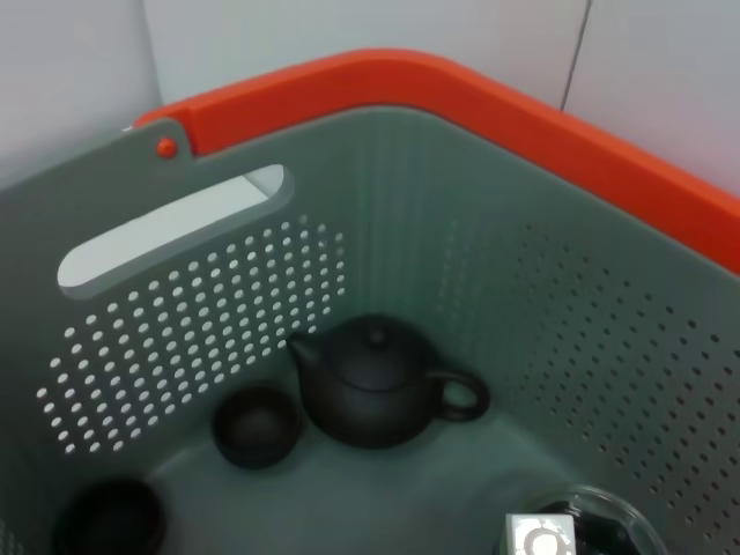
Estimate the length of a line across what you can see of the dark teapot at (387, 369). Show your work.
Real size: about 7.2 cm
Endpoints: (374, 316), (406, 440)
Apparent size = sqrt((406 - 374)^2 + (440 - 316)^2) = 128 px
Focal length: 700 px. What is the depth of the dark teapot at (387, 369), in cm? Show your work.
Distance = focal length * real size / apparent size = 700 * 7.2 / 128 = 39.4 cm
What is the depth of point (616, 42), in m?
0.305
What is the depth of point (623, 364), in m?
0.320
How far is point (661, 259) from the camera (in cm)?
28.1
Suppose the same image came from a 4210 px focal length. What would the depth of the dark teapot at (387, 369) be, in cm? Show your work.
Distance = focal length * real size / apparent size = 4210 * 7.2 / 128 = 236.8 cm
